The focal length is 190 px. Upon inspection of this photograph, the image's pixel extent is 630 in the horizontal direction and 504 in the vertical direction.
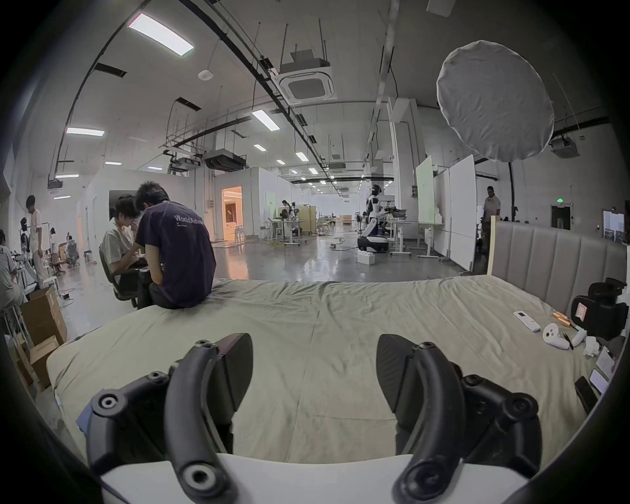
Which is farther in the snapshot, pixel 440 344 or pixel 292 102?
pixel 292 102

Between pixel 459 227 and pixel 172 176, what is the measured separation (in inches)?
351.76

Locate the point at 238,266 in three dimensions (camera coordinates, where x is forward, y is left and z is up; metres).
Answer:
(3.549, 1.537, -0.273)

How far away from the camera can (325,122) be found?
6.036m

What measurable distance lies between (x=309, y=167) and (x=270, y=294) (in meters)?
7.749

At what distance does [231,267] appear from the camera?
11.552ft

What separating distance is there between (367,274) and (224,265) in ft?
9.401

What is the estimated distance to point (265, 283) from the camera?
100.6 cm

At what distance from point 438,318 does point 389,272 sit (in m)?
2.270

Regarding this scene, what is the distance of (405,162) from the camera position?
16.757 ft

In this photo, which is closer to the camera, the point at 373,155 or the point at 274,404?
the point at 274,404

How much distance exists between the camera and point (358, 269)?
299.4cm

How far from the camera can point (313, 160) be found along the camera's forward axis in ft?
24.565

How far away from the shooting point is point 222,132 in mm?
5626

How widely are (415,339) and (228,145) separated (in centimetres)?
797.1

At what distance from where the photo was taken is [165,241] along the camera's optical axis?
62.4 cm

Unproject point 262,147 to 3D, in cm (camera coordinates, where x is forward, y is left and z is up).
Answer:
(691.7, 222.8, 447.2)

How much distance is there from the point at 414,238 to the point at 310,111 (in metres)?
5.684

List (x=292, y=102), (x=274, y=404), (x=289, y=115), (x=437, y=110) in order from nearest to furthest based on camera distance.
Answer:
(x=274, y=404) < (x=292, y=102) < (x=289, y=115) < (x=437, y=110)

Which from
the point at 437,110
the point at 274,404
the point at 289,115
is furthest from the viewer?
the point at 437,110

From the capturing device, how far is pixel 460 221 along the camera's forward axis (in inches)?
96.86

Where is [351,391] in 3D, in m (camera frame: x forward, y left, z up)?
(0.319, -0.076, -0.293)

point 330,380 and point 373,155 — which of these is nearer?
point 330,380
